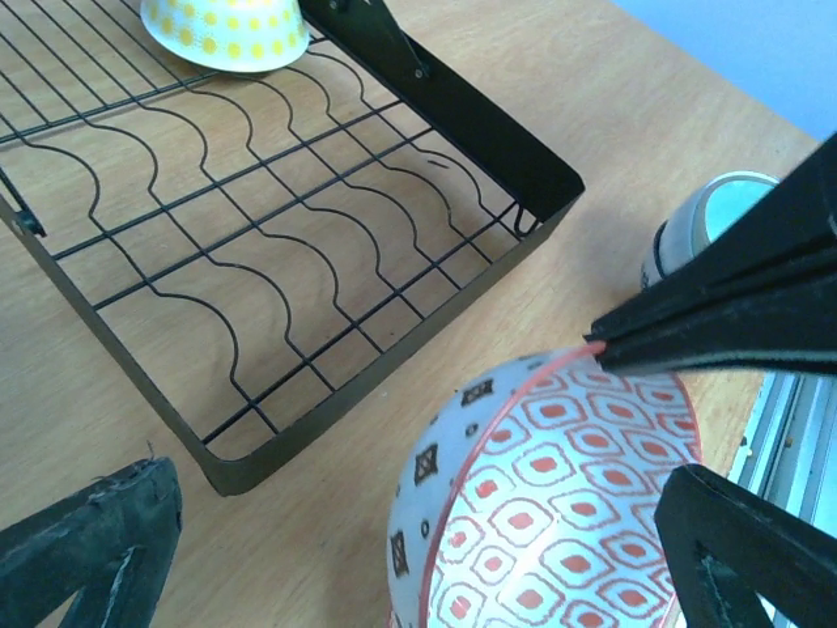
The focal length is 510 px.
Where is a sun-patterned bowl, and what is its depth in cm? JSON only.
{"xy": [230, 35], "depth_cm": 35.7}
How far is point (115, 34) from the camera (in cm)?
37.6
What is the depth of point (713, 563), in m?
0.08
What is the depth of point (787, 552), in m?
0.06
